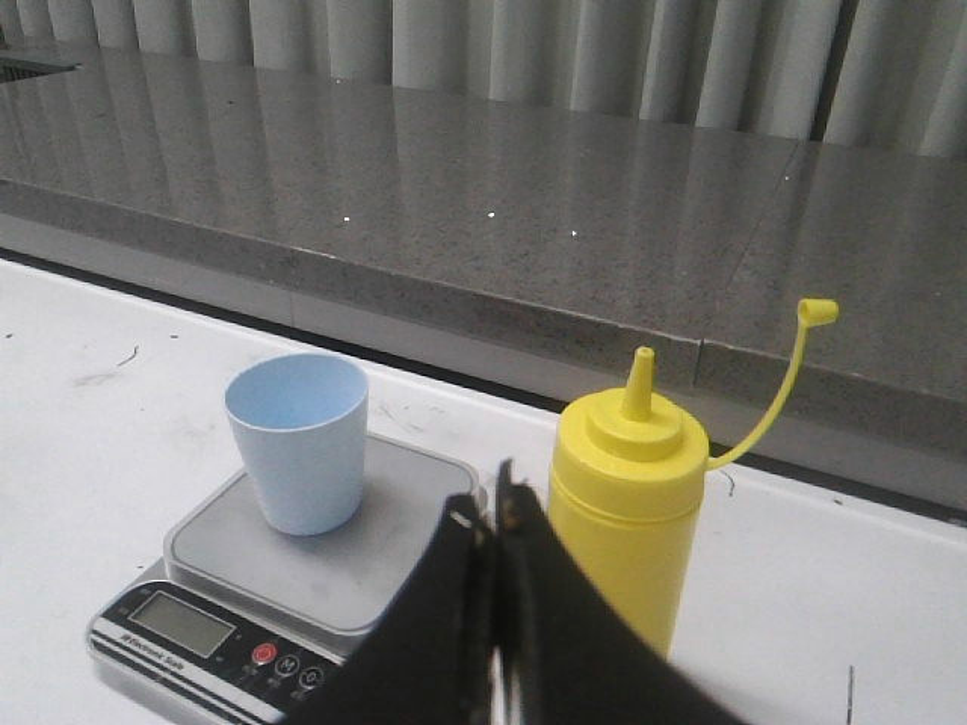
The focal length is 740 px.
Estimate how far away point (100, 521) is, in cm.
48.1
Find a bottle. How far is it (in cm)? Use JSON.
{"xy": [629, 464], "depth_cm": 29.4}
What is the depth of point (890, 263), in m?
0.640
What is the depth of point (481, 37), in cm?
116.3
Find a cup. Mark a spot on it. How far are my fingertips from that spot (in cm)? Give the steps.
Where the fingertips would meet: at (498, 549), depth: about 11.7 cm
Cup: at (296, 407), depth: about 43.0 cm
Ahead = object depth - fingertip depth = 43.0 - 11.7 = 31.3 cm
Right of the fingertips: about -10.8 cm
Down from the fingertips: about 0.4 cm
Straight-line distance = sqrt(ahead^2 + right^2 + down^2) = sqrt(31.3^2 + (-10.8)^2 + 0.4^2) = 33.1 cm
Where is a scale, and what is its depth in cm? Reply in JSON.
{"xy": [239, 623], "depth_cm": 38.9}
